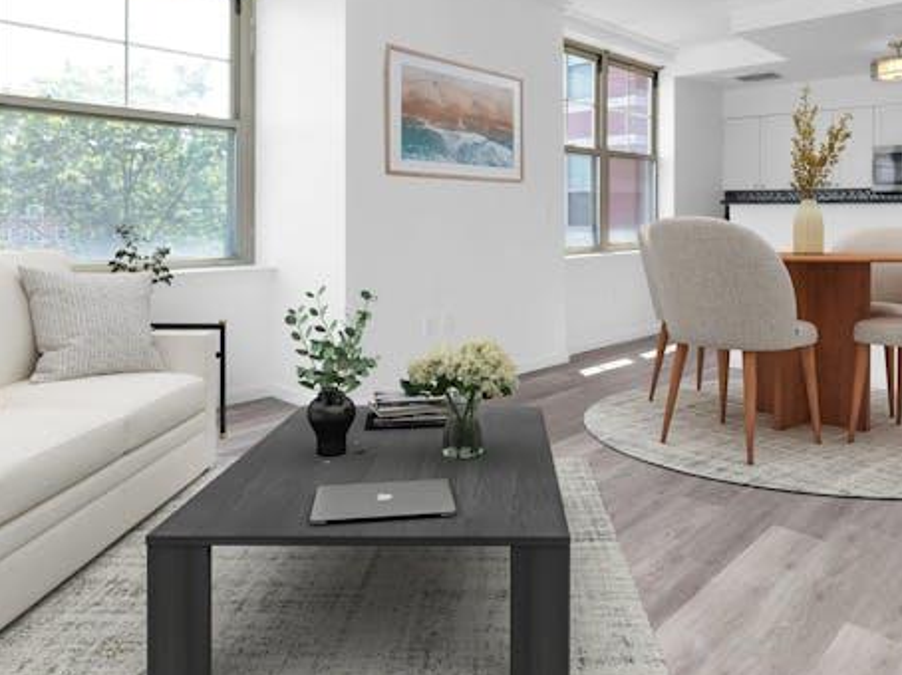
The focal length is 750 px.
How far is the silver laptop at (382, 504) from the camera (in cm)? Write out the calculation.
Opposite edges: (311, 506), (453, 497)
True size ≈ 30.8 cm
Apparent size = sqrt((453 - 311)^2 + (506 - 497)^2) = 142 px
Depth = focal length * true size / apparent size = 750 * 30.8 / 142 = 162.7 cm
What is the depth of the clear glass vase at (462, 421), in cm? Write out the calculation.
Opposite edges: (462, 393), (462, 459)
True size ≈ 17.7 cm
Apparent size = 459 - 393 = 66 px
Depth = focal length * true size / apparent size = 750 * 17.7 / 66 = 201.1 cm
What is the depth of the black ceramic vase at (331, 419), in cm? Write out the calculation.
Opposite edges: (331, 389), (331, 457)
True size ≈ 18.1 cm
Apparent size = 457 - 389 = 68 px
Depth = focal length * true size / apparent size = 750 * 18.1 / 68 = 199.6 cm
